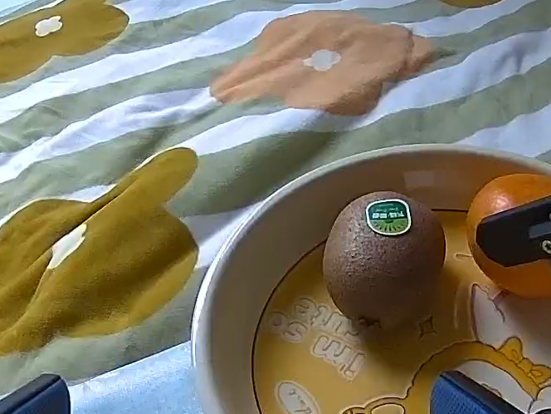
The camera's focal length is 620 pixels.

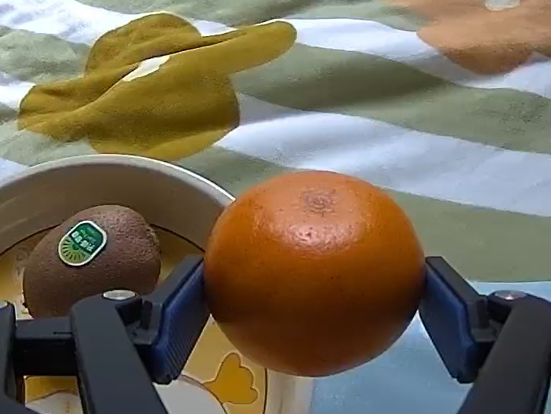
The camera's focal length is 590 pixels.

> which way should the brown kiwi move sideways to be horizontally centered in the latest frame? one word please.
Right
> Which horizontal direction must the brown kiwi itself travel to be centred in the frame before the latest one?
Left
